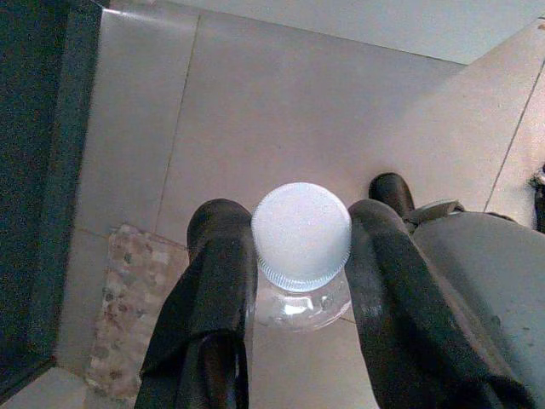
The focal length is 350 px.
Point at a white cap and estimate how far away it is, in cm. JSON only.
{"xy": [300, 221], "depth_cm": 9.0}
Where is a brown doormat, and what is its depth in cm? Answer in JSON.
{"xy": [146, 263], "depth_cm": 71.6}
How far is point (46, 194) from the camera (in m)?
0.70
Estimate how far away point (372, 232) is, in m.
0.08
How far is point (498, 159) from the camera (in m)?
0.57
